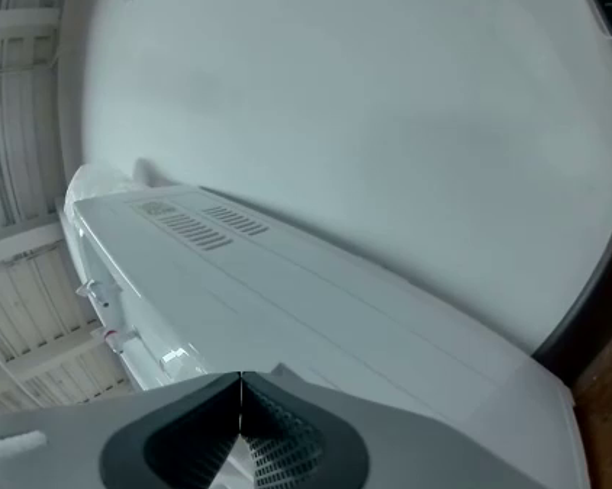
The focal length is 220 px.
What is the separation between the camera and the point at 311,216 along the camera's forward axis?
1.178 ft

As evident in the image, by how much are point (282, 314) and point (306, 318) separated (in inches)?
0.82

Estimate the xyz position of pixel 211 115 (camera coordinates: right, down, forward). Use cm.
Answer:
(-18.3, -27.8, 40.3)

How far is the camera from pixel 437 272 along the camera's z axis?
0.288 m

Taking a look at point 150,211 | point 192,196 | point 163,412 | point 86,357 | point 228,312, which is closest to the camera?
point 163,412

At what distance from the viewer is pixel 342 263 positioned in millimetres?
286

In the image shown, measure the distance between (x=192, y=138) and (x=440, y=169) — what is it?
0.482 metres

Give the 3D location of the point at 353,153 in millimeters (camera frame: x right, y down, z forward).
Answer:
(68, -125, 306)

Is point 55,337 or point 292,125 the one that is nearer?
point 292,125

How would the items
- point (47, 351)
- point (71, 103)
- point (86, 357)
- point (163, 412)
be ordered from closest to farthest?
point (163, 412), point (71, 103), point (47, 351), point (86, 357)

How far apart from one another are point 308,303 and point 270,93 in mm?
342

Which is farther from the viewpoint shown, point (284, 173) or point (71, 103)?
point (71, 103)

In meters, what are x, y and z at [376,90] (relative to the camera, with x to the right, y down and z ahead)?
(0.101, -0.201, 0.271)

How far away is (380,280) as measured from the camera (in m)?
0.273

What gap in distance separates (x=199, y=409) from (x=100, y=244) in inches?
8.96

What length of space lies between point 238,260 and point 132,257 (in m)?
0.112

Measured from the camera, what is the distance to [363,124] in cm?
28.9

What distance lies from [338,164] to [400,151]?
85 millimetres

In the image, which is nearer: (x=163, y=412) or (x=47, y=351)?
(x=163, y=412)

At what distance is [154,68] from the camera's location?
1.479 ft

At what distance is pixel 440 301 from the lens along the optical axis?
0.899 ft

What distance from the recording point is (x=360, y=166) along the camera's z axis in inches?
12.03

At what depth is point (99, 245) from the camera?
0.177 meters
